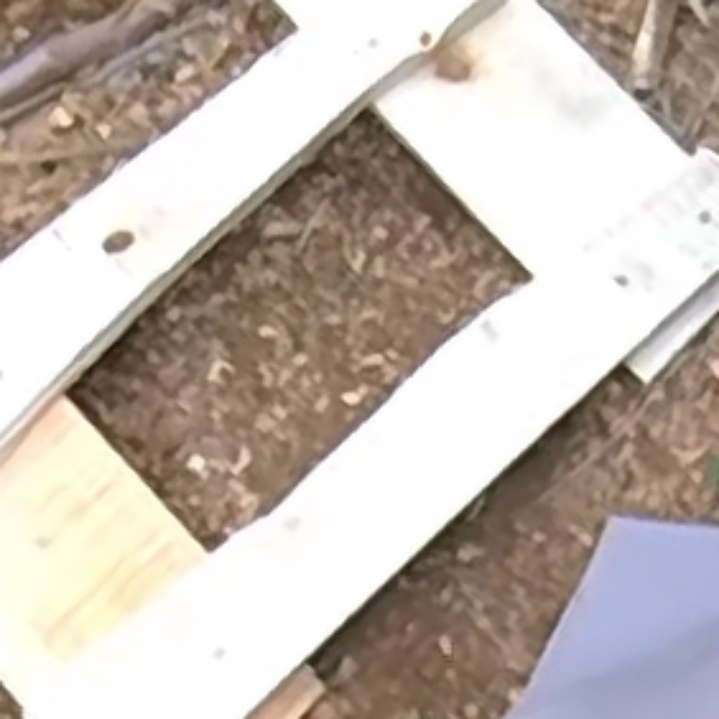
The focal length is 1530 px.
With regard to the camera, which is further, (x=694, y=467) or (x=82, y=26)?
(x=82, y=26)

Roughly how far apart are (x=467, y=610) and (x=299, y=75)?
0.233 meters

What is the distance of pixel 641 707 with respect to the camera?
486 millimetres

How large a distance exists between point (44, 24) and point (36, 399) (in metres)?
0.189

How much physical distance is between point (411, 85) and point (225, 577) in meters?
0.223

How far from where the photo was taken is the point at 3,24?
70.3cm

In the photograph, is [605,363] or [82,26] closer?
[605,363]

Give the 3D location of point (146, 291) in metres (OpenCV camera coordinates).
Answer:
(-0.088, -0.029, 0.639)

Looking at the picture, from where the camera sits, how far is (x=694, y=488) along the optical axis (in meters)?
0.620

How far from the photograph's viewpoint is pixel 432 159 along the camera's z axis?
66.0 cm

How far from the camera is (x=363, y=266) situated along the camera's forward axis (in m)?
0.683

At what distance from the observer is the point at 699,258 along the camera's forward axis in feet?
2.025

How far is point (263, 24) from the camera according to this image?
0.711m

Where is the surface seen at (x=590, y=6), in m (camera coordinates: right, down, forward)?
(0.110, -0.169, 0.714)

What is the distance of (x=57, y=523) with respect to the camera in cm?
62.6

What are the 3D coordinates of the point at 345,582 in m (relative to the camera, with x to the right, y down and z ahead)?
(-0.005, 0.085, 0.600)

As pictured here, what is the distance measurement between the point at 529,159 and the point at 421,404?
0.404 feet

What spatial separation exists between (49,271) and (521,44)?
8.86 inches

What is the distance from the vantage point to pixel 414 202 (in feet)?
2.262

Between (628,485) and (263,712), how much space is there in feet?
0.559
